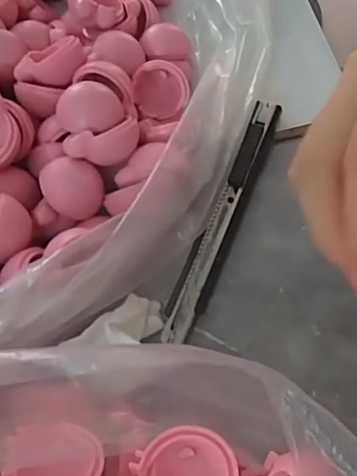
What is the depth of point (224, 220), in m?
0.24
